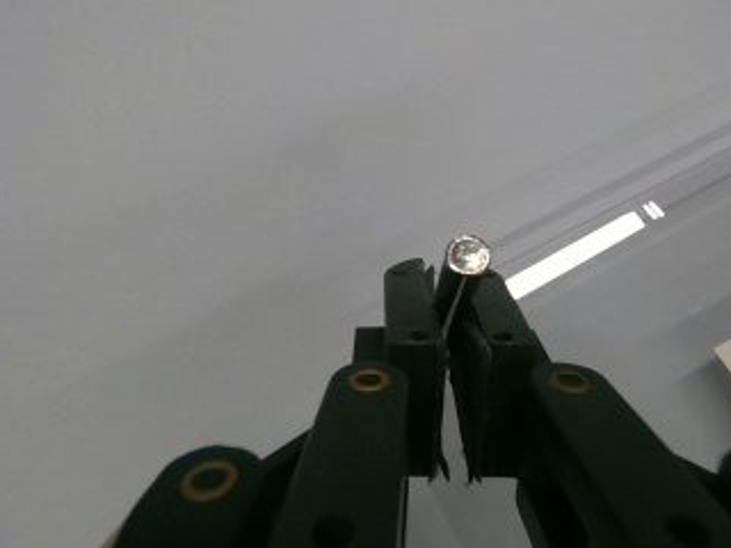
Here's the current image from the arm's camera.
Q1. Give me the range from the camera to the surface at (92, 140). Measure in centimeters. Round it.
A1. 19 centimeters.

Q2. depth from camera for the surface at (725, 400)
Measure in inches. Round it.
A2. 5 inches.

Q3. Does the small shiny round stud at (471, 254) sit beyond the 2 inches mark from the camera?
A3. Yep.

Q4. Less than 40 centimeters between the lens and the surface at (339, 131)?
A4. Yep.

